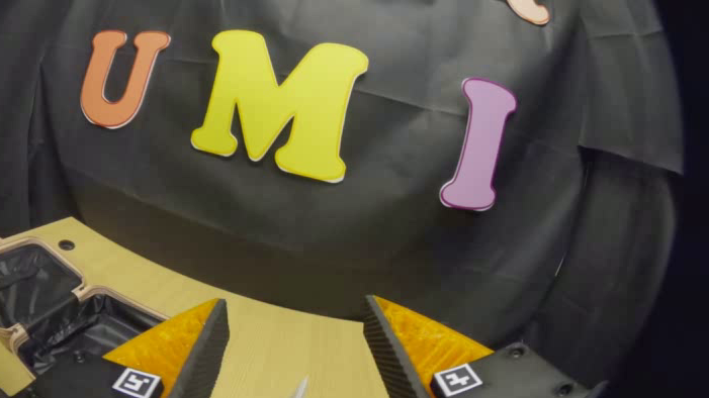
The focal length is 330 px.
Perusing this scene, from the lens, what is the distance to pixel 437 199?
0.700m

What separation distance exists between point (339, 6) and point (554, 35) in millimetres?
539

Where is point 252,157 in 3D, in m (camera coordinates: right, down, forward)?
(-0.218, -0.104, 0.687)

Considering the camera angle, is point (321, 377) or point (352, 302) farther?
point (352, 302)

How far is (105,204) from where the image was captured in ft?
2.391

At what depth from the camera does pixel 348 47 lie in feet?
2.072

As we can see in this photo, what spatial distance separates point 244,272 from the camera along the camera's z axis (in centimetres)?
76.2

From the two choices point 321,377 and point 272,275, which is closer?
point 321,377

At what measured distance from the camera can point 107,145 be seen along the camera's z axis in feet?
2.269

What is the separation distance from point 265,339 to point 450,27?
0.847 m

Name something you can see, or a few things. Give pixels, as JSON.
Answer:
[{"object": "open suitcase", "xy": [53, 300]}]

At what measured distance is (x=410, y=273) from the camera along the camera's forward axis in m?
0.751

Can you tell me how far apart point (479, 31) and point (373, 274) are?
67.2cm

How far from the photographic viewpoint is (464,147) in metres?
0.668

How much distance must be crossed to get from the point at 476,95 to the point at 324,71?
32.9 centimetres

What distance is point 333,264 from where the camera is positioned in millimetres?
752

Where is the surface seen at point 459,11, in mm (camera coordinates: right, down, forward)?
(261, -466, 613)
